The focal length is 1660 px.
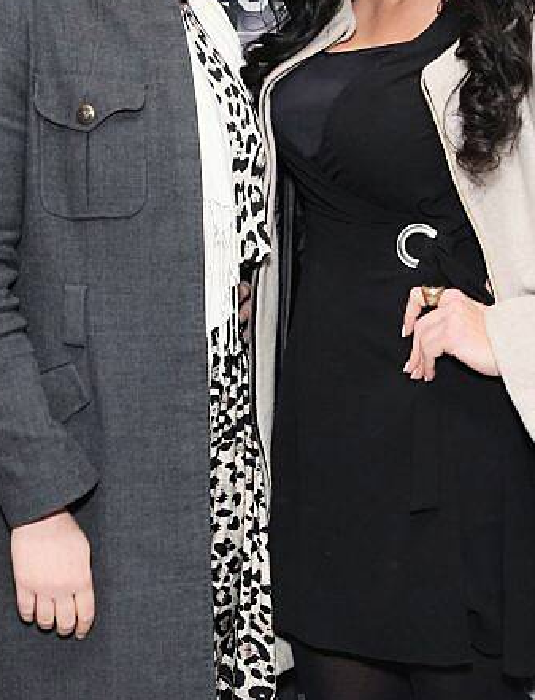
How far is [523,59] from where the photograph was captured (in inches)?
71.5

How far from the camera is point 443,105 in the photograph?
1.84 metres

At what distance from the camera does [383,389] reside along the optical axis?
6.20 ft

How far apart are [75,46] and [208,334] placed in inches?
13.2

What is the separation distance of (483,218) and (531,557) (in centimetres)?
39

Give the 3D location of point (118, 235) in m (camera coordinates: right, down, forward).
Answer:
(-0.16, -0.12, 1.75)

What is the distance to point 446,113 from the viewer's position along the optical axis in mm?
1837

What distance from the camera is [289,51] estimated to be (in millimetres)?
2054

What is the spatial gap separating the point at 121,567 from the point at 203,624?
12 cm

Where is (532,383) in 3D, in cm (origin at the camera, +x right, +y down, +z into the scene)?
(29, 4, 185)

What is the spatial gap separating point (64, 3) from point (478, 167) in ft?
1.58

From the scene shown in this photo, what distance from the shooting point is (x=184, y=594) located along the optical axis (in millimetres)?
1793

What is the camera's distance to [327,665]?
1987mm

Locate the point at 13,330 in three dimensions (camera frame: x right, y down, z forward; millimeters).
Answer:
(-262, -20, 1709)

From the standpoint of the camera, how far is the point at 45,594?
173 cm

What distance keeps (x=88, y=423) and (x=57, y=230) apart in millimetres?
204

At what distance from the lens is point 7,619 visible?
1781 millimetres

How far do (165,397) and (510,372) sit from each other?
0.39 m
